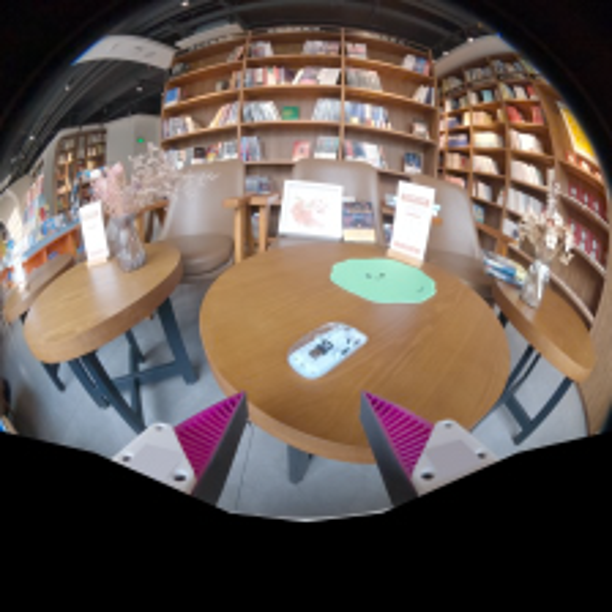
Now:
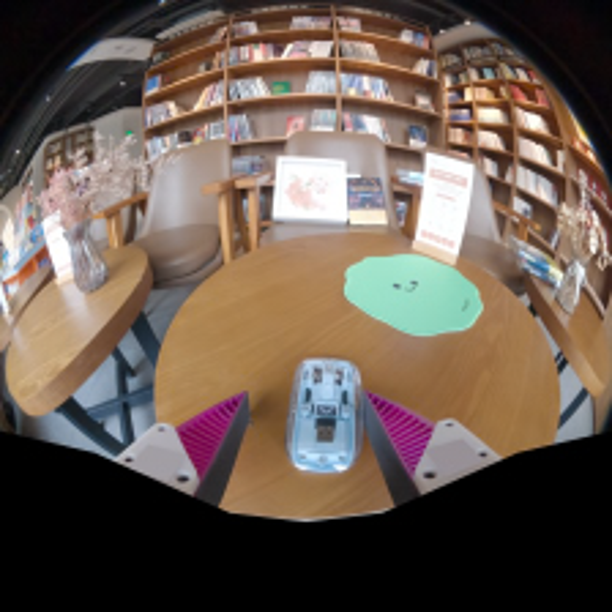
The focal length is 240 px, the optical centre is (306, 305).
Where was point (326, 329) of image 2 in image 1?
[316, 295]
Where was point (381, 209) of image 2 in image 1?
[370, 228]
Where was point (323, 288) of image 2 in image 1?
[316, 274]
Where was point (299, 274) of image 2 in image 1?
[299, 266]
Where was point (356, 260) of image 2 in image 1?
[341, 260]
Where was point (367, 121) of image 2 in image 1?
[366, 148]
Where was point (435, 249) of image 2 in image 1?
[405, 255]
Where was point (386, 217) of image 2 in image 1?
[375, 235]
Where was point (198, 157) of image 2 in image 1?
[215, 172]
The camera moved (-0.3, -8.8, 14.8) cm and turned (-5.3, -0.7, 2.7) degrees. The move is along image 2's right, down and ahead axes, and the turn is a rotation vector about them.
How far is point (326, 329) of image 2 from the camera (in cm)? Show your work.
Match in image 1: (316, 295)
Lens distortion: small
Corrected for the turn = (316, 295) rotated by (5.3, 0.7, -2.7) degrees = (318, 272)
Shift in y = 272 - 329 = -57 px
Pixels from centre = 272 - 305 = -33 px
Depth = (focal length * move down - pixels from centre * move ahead) / shift = (240 * (-8.8) - (-33) * 14.8) / (-57) = (-2112 - (-488.4)) / (-57) = -1623.6 / (-57) = 28.5 cm
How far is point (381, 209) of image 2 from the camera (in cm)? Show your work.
Match in image 1: (370, 228)
Lens distortion: too large to triangulate
Estimated depth ~ 88.2 cm
